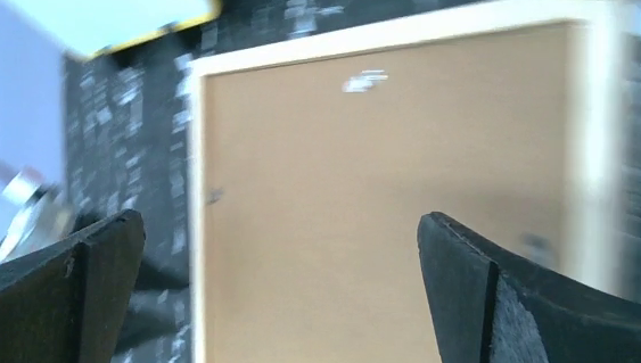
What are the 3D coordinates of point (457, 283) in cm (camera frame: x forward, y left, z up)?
(11.5, -3.1, -2.3)

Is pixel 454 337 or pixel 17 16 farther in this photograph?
pixel 17 16

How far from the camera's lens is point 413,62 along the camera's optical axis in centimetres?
27.8

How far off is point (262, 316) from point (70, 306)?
1.002ft

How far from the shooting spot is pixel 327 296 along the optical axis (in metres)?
0.34

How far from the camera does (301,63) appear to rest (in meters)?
0.34

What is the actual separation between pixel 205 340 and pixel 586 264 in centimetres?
33.8

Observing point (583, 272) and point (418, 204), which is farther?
point (418, 204)

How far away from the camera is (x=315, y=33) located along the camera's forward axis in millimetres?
342

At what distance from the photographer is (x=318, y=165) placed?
0.34 m

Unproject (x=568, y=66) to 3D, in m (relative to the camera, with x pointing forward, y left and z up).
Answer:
(0.220, -0.110, 0.051)

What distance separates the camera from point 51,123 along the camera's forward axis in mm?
787

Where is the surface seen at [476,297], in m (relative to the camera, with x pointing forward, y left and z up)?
(0.104, -0.032, -0.024)

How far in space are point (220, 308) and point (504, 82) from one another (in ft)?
1.02

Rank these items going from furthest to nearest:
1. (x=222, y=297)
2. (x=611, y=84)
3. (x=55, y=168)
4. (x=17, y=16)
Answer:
(x=55, y=168)
(x=17, y=16)
(x=222, y=297)
(x=611, y=84)

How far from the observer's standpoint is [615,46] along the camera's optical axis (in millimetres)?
211

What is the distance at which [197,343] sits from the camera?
461mm

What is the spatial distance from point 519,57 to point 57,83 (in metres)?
0.76

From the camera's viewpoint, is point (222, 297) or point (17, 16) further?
point (17, 16)

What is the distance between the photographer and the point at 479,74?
0.25 metres

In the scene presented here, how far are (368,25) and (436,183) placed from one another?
0.11 metres

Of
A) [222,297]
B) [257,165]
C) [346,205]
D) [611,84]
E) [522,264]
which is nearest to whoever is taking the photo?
[522,264]

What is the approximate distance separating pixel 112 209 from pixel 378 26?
0.48m
